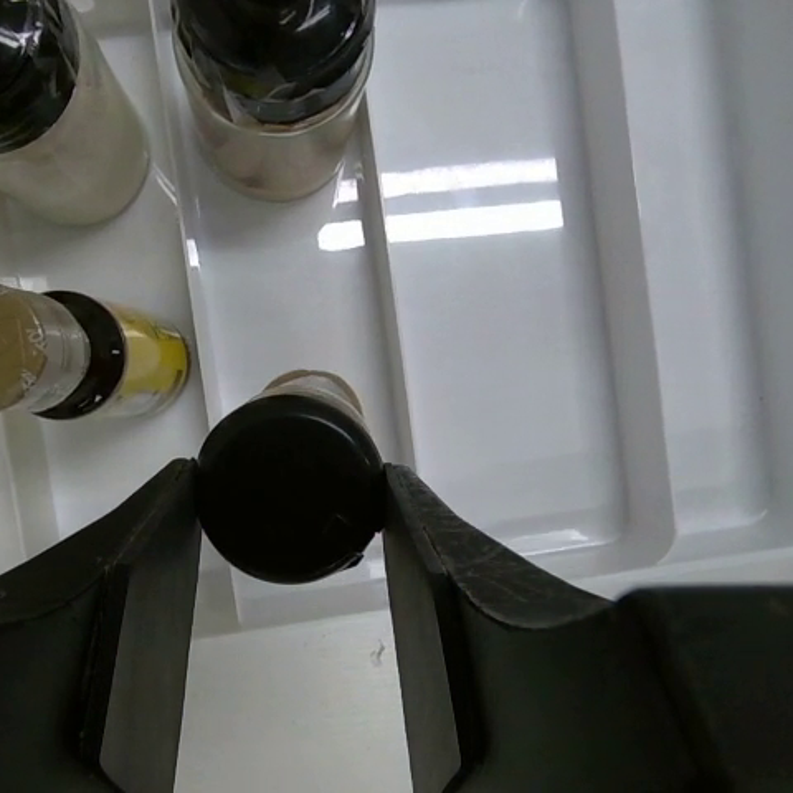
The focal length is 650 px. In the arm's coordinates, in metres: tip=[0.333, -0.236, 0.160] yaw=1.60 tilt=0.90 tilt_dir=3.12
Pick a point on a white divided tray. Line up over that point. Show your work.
White divided tray: at (560, 271)
Where the gripper would land: (296, 476)
Gap right in the picture ≈ 0.123 m
Gap up in the picture ≈ 0.077 m
Picture right, in the arm's axes = (cos(yaw), sin(yaw)) = (cos(1.60), sin(1.60)) = (-0.029, 1.000)
Picture up, in the arm's axes = (-sin(yaw), cos(yaw)) = (-1.000, -0.029)
Move = gap right × picture right + gap up × picture up = 0.123 × (-0.029, 1.000) + 0.077 × (-1.000, -0.029) = (-0.081, 0.121) m
New position = tip + move = (0.333, -0.236) + (-0.081, 0.121) = (0.252, -0.115) m
Distance to move = √((-0.081)² + 0.121²) = 0.146 m
Lined up before the move (within 0.02 m)? 0.146 ≥ 0.02, so no
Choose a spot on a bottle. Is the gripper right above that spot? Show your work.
Bottle: at (4, 83)
Where the gripper would land: (296, 476)
Gap right in the picture ≈ -0.078 m
Gap up in the picture ≈ 0.104 m
Picture right, in the arm's axes = (cos(yaw), sin(yaw)) = (cos(1.60), sin(1.60)) = (-0.029, 1.000)
Picture up, in the arm's axes = (-sin(yaw), cos(yaw)) = (-1.000, -0.029)
Move = gap right × picture right + gap up × picture up = -0.078 × (-0.029, 1.000) + 0.104 × (-1.000, -0.029) = (-0.102, -0.081) m
New position = tip + move = (0.333, -0.236) + (-0.102, -0.081) = (0.231, -0.317) m
Distance to move = √((-0.102)² + (-0.081)²) = 0.130 m
Lined up (within 0.02 m)? 0.130 ≥ 0.02, so no
